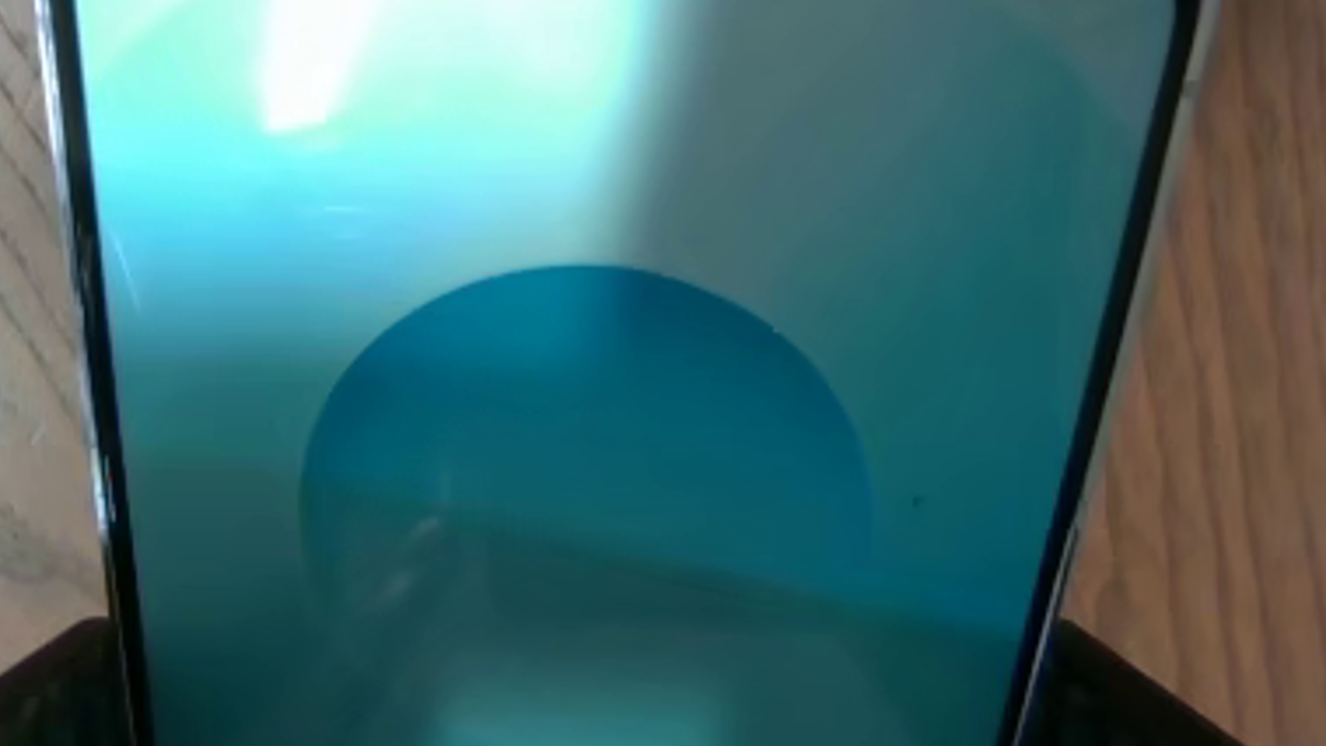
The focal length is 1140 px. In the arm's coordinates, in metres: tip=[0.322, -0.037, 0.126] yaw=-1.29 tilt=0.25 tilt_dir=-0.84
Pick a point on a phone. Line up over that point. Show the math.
Phone: at (621, 362)
Spot straight below the gripper: (546, 695)
Gap right in the picture ≈ 0.003 m
Gap up in the picture ≈ 0.033 m
Picture right, in the arm's axes = (cos(yaw), sin(yaw)) = (cos(-1.29), sin(-1.29)) = (0.277, -0.961)
Picture up, in the arm's axes = (-sin(yaw), cos(yaw)) = (0.961, 0.277)
Move = gap right · picture right + gap up · picture up = 0.003 · (0.277, -0.961) + 0.033 · (0.961, 0.277) = (0.033, 0.006) m
New position = tip + move = (0.322, -0.037) + (0.033, 0.006) = (0.355, -0.031) m
Length of the move = √(0.033² + 0.006²) = 0.034 m
Lined up to begin with (within 0.02 m)? 0.034 ≥ 0.02, so no
